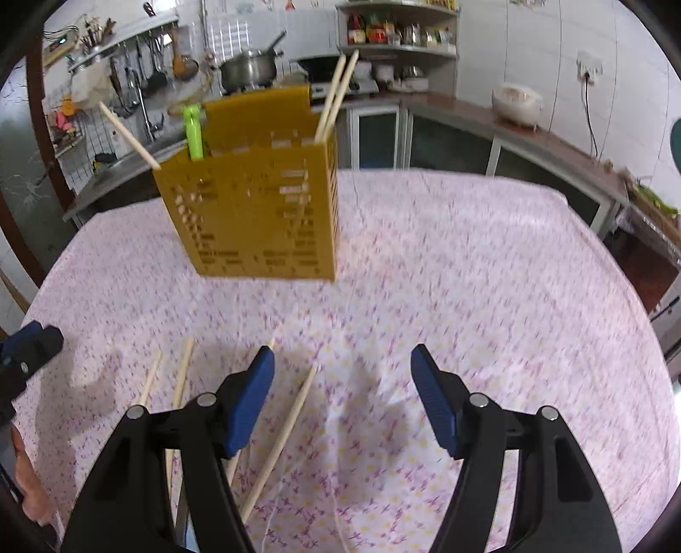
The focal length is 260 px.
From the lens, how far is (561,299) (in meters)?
0.21

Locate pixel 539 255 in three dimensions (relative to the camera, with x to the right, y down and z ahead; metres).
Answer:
(0.253, -0.030, 0.263)

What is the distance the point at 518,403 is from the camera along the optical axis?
15.3 cm

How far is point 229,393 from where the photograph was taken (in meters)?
0.08

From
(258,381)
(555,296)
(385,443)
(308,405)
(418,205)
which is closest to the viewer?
(258,381)

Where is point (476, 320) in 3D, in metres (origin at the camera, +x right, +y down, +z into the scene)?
(0.121, 0.037, 0.210)

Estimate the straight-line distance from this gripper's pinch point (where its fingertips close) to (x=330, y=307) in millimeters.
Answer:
99

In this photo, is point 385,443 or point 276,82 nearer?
point 385,443

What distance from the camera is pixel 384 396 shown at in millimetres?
171

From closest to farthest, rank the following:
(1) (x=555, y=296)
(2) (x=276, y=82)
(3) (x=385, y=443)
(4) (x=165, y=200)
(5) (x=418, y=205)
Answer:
(3) (x=385, y=443) < (4) (x=165, y=200) < (1) (x=555, y=296) < (5) (x=418, y=205) < (2) (x=276, y=82)

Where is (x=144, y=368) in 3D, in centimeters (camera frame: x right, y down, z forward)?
(-18.1, 8.2, 18.1)

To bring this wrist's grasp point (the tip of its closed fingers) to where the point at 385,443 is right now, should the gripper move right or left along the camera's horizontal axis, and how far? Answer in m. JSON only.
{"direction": "right", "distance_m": 0.028}

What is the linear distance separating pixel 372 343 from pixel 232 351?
0.376ft

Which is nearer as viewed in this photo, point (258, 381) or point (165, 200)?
point (258, 381)

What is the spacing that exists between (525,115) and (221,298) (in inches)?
51.80

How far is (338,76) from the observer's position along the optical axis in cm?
18.2

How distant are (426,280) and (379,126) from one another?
1.15 meters

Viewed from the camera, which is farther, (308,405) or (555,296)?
(555,296)

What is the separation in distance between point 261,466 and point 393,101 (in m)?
1.38

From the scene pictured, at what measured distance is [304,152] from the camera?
162mm

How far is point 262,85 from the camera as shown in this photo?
852mm

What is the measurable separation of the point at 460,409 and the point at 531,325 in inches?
7.59

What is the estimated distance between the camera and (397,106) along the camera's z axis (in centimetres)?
107.6

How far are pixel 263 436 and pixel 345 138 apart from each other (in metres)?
1.21

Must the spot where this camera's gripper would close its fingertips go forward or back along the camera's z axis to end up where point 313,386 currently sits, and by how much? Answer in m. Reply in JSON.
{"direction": "forward", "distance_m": 0.050}

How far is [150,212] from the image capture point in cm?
37.0

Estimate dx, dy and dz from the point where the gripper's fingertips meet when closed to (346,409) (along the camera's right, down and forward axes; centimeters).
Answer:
(0.3, 5.4, 3.6)
